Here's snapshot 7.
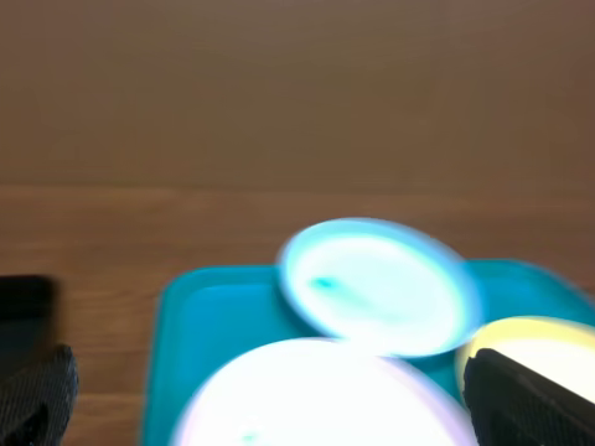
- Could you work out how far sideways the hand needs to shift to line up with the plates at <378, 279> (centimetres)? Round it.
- 11 centimeters to the right
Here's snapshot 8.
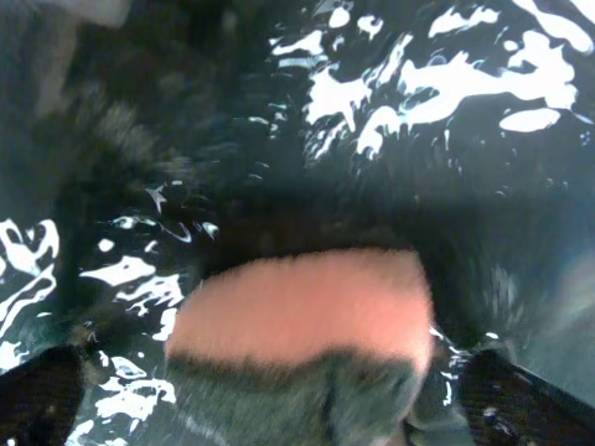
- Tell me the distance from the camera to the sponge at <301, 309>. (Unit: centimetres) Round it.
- 8 centimeters
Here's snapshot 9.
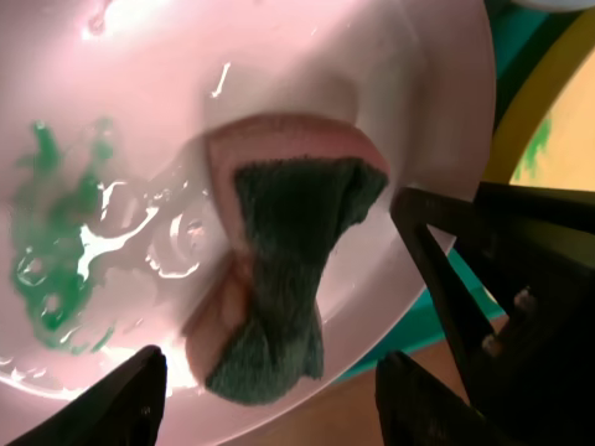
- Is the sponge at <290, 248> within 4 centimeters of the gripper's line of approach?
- yes
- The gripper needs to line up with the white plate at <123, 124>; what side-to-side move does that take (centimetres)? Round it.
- 4 centimeters to the left
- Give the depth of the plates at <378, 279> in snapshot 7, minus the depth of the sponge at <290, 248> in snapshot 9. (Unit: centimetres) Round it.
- 31 centimeters
